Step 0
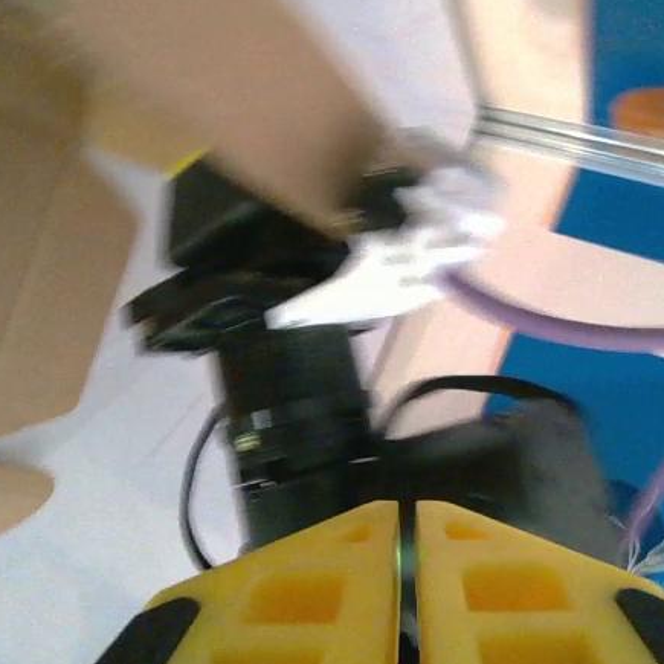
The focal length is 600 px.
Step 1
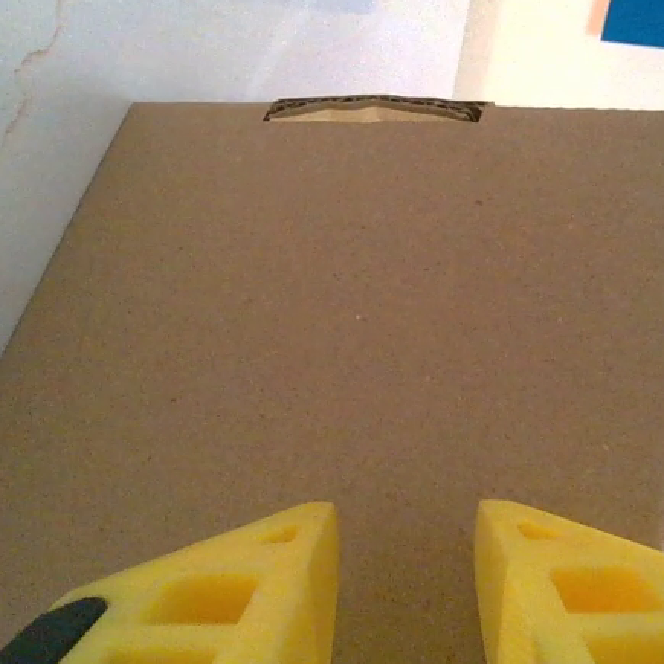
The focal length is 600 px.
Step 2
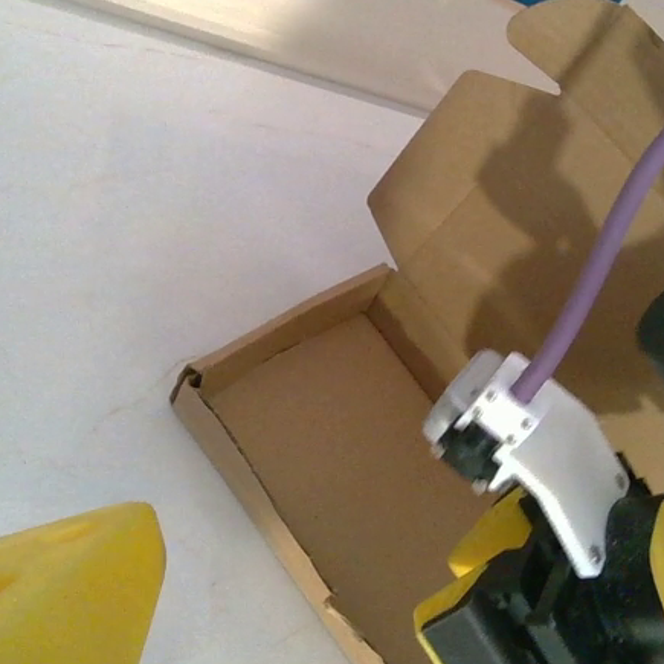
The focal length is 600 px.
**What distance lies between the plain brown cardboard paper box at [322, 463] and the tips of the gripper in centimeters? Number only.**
28.9

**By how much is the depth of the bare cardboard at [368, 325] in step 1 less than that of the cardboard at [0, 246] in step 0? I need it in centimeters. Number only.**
13.6

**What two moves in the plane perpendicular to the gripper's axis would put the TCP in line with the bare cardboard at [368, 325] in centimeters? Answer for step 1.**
left by 0.8, up by 1.0

